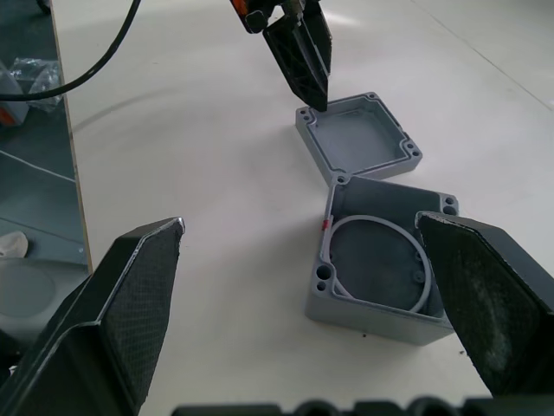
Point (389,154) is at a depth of 25.8 centimeters.
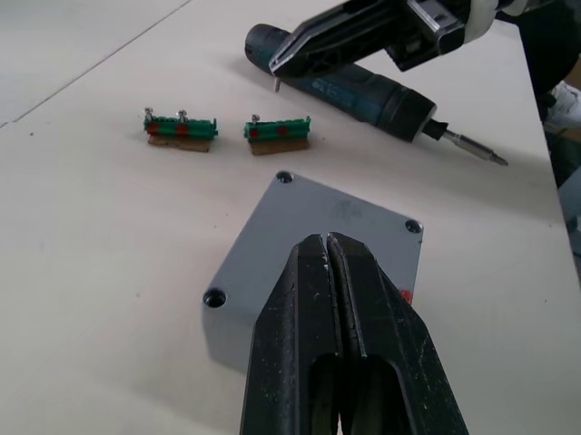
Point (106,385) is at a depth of 15.2 centimeters.
